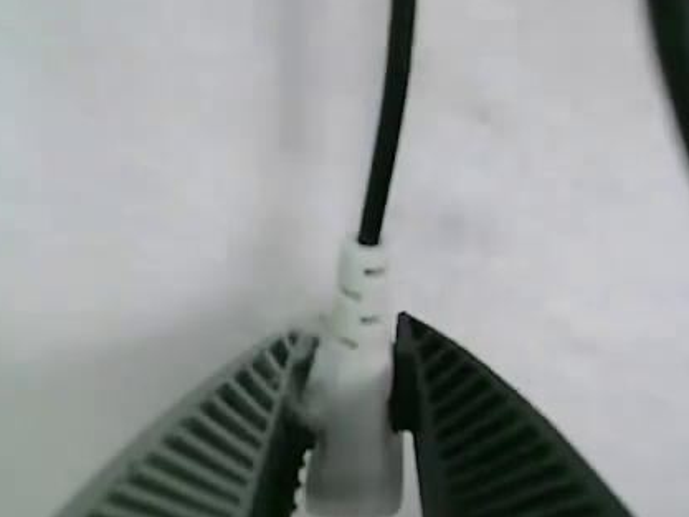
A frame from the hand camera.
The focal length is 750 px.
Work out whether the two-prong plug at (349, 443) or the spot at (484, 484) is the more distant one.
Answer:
two-prong plug at (349, 443)
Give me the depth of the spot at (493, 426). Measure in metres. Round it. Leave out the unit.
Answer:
0.10
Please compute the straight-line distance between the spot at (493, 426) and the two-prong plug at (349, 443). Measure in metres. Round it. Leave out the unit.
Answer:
0.02
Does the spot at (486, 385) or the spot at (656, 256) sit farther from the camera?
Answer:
spot at (656, 256)
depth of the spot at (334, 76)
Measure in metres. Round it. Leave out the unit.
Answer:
0.12
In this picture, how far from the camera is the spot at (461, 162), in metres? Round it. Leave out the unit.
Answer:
0.13
